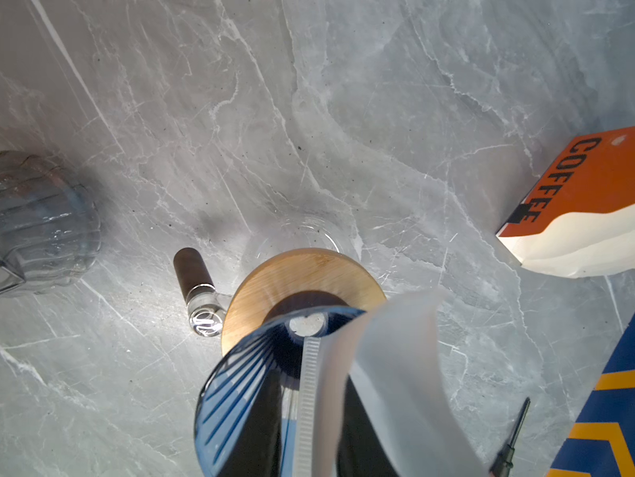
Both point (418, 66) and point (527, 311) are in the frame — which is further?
point (527, 311)

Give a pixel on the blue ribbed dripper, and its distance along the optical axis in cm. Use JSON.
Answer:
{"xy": [229, 396], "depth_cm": 10.5}

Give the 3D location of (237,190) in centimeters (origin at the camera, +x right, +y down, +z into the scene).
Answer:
(-7.5, -4.2, 24.9)

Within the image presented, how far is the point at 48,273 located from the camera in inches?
7.61

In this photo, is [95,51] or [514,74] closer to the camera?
[95,51]

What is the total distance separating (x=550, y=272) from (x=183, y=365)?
1.282 ft

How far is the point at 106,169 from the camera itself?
230mm

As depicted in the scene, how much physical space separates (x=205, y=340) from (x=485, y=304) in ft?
1.031

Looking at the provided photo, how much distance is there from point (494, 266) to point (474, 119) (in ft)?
0.499

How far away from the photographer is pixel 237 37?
0.727 ft

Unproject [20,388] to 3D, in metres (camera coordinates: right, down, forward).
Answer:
(-0.294, 0.139, 0.262)

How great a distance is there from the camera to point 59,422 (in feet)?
0.906

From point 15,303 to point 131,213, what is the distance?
0.136m

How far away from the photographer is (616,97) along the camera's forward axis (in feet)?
0.924

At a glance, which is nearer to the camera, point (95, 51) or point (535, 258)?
point (95, 51)

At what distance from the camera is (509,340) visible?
331 millimetres

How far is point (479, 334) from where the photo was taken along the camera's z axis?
32.3 centimetres

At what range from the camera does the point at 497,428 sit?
1.180 feet
